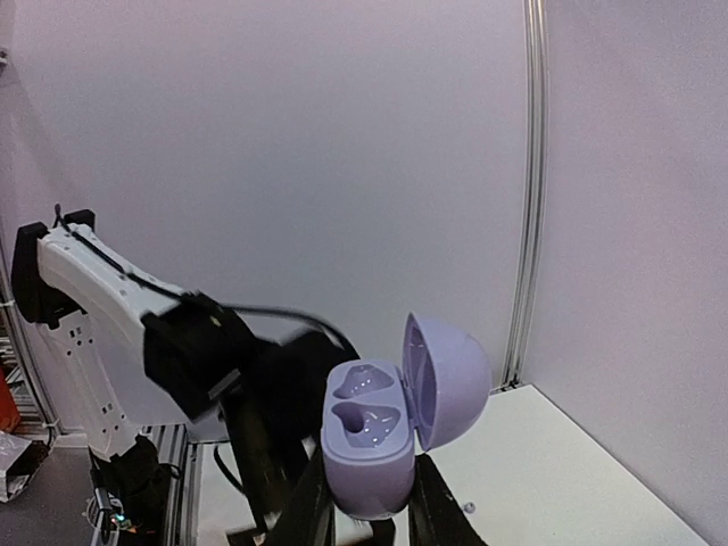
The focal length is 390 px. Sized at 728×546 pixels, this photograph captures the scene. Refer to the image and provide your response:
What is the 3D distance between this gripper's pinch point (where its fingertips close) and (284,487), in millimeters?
190

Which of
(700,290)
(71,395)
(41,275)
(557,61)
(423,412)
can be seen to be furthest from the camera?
(557,61)

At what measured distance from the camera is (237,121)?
1.807 feet

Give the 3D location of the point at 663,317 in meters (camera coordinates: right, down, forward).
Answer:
(0.449, 0.070, 0.463)

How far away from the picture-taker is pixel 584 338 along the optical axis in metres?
0.636

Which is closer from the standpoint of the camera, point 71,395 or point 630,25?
point 71,395

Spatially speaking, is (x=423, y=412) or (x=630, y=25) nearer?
(x=423, y=412)

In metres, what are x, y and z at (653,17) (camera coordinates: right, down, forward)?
(0.425, -0.375, 0.375)

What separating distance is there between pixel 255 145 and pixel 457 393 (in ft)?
1.900

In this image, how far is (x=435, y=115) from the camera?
0.632m

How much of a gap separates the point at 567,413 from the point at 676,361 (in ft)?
0.956

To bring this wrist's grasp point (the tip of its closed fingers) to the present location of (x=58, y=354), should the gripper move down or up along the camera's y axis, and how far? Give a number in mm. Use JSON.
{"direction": "down", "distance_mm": 41}

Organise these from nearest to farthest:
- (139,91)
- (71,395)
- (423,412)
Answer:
(423,412) → (71,395) → (139,91)

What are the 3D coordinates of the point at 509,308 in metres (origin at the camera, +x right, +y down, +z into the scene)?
(0.311, 0.081, 0.803)

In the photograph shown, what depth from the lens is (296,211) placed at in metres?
0.620

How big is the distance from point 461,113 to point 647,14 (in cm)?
37.6

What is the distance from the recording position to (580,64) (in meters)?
0.547

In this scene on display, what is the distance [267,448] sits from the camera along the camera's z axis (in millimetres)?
249

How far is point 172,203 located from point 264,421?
445 millimetres

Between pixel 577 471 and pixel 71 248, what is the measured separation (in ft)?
2.514

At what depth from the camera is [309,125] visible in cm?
58.4

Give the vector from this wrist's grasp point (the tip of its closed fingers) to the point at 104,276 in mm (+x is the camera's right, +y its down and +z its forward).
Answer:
(-221, -48, 182)

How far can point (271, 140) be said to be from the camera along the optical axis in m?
0.575

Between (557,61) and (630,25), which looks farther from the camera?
(557,61)

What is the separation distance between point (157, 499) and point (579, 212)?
846 millimetres

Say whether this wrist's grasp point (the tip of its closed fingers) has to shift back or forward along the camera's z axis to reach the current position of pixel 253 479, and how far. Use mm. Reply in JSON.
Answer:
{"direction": "forward", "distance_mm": 153}

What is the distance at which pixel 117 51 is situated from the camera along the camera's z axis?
0.458 m
